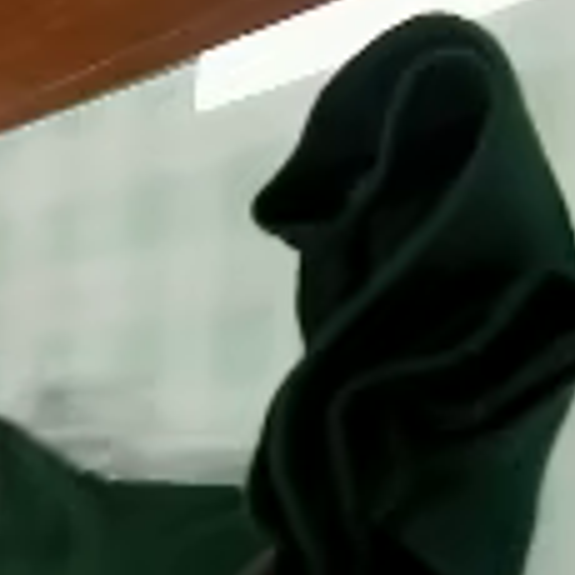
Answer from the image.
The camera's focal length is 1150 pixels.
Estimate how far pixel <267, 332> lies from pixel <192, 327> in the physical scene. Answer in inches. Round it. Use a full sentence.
Measured in 3D, the distance from pixel <192, 327> to pixel <267, 332> is 2 in.

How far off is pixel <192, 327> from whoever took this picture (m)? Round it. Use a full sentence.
Pixel <192, 327> sits 0.57 m from the camera.

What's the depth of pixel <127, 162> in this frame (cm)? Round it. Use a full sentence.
Along the camera's viewing axis, pixel <127, 162> is 63 cm out.

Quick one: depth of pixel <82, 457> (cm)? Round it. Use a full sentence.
In this image, the depth of pixel <82, 457> is roughly 61 cm.

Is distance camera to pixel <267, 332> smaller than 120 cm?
yes

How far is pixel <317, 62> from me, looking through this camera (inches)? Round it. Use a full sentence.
From the viewpoint of this photo, pixel <317, 62> is 21 in away.

